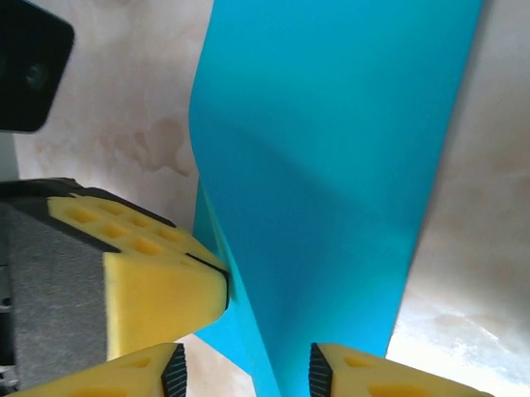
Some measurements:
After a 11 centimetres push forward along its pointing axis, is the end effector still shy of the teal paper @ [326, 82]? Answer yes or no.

no

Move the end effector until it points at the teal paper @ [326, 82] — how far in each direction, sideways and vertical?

right 2.7 centimetres, up 5.8 centimetres

